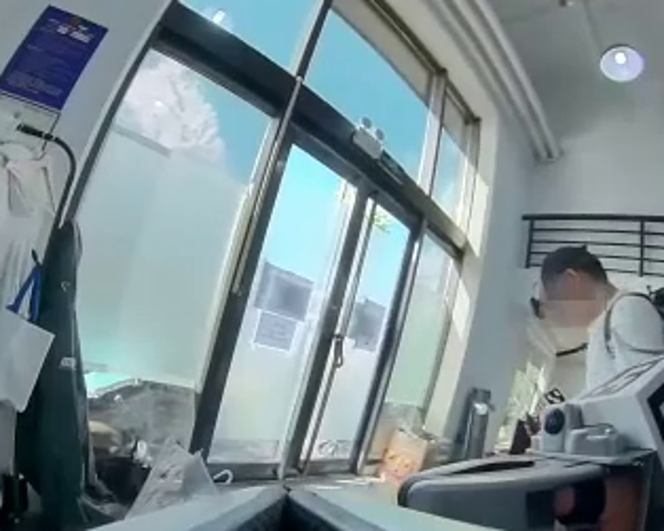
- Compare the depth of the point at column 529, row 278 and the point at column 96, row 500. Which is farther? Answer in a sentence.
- That's the point at column 529, row 278.
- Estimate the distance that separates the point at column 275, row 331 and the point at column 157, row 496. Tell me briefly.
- Just about 123cm.
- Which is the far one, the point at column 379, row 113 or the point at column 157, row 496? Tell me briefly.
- The point at column 379, row 113.
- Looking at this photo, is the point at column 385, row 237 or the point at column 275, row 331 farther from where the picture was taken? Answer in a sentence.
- The point at column 385, row 237 is further away.
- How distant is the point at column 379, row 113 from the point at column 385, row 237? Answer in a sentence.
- I'd say 115cm.
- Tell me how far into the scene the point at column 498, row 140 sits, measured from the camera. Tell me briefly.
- About 407cm from the camera.
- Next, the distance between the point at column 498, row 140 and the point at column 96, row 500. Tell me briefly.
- About 521cm apart.
